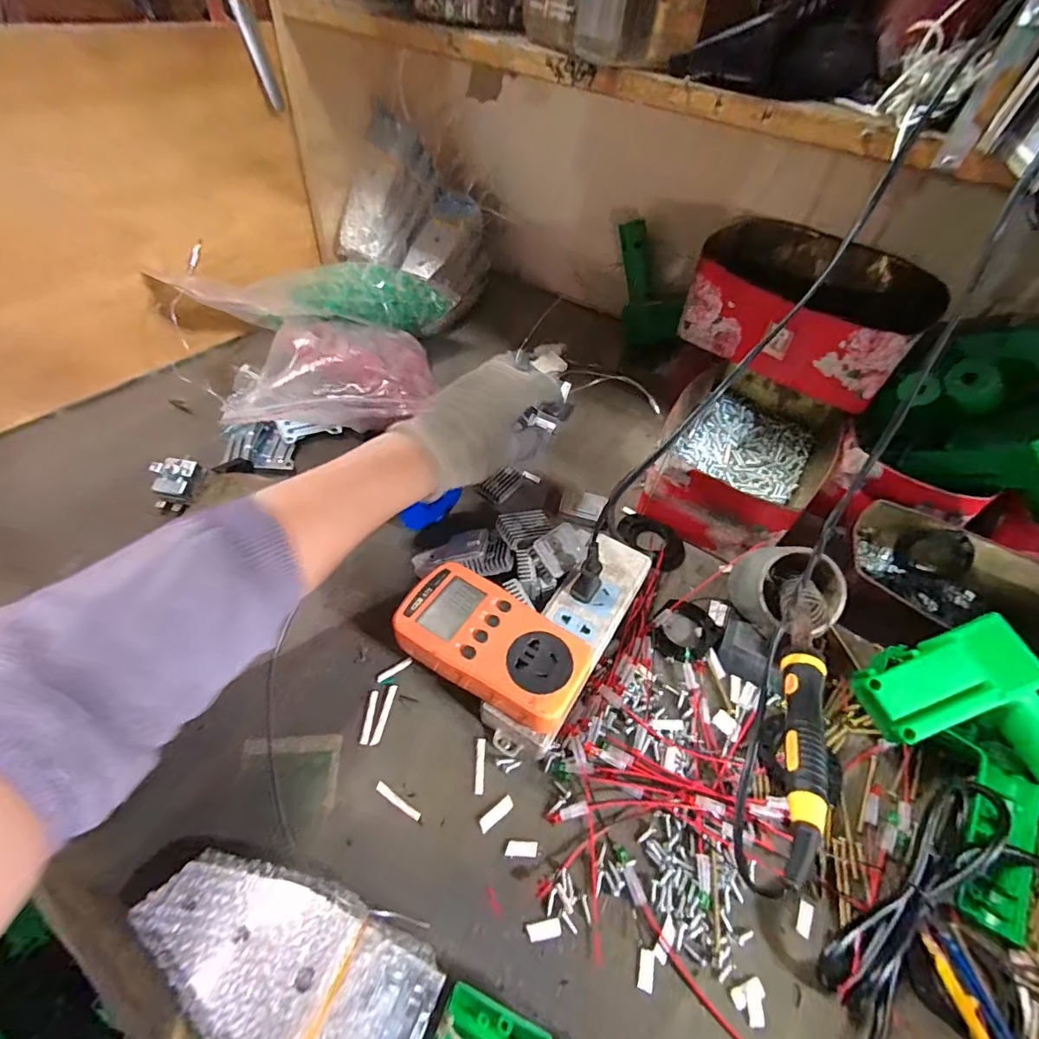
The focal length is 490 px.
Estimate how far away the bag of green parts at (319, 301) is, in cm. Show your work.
Endpoints: (147, 277), (441, 291)
True span: about 33.4 cm
Apparent span = sqrt((441 - 147)^2 + (291 - 277)^2) = 294 px
Distance = focal length * true span / apparent span = 490 * 33.4 / 294 = 55.7 cm
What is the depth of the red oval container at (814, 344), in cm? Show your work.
Endpoints: (700, 252), (912, 348)
True span: about 24.9 cm
Apparent span = sqrt((912 - 700)^2 + (348 - 252)^2) = 233 px
Distance = focal length * true span / apparent span = 490 * 24.9 / 233 = 52.4 cm
